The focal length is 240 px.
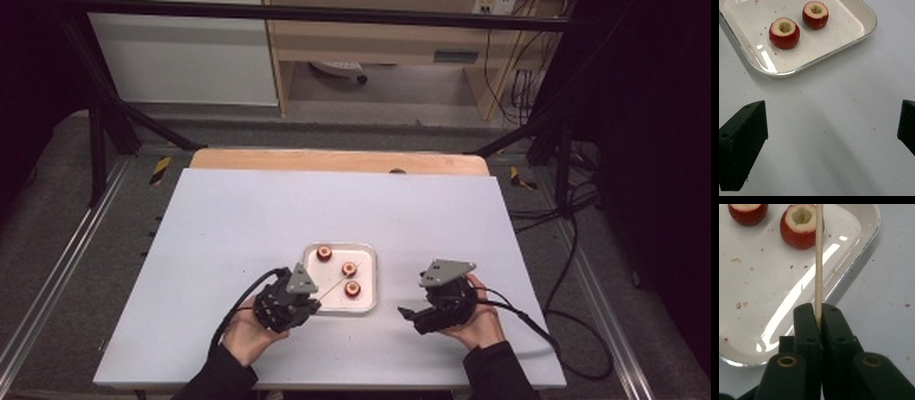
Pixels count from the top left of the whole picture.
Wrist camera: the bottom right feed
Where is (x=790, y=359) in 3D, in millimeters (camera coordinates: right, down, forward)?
(-8, 17, 71)

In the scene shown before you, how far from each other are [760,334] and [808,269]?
0.057 m

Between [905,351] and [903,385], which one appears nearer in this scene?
[903,385]

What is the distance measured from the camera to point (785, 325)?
15.3cm

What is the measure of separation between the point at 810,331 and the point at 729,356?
7.3 cm

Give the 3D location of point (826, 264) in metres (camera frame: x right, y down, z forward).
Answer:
(0.006, -0.027, 0.172)

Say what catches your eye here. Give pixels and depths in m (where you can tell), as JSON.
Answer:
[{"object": "fruit", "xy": [802, 225], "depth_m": 0.159}, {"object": "skewer", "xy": [819, 244]}]

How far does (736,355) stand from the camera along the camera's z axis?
14.0 centimetres

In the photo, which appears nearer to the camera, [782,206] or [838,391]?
[838,391]

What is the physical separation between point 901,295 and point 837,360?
110mm

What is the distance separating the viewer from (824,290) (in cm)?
16.4

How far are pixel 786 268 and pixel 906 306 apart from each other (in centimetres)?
8.6

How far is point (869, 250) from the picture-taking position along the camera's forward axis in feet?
0.598

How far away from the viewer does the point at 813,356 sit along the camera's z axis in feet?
0.251

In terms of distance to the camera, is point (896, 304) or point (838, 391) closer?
point (838, 391)

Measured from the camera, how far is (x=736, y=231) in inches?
6.92

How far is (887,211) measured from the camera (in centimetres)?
19.7

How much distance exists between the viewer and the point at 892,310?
0.166 metres
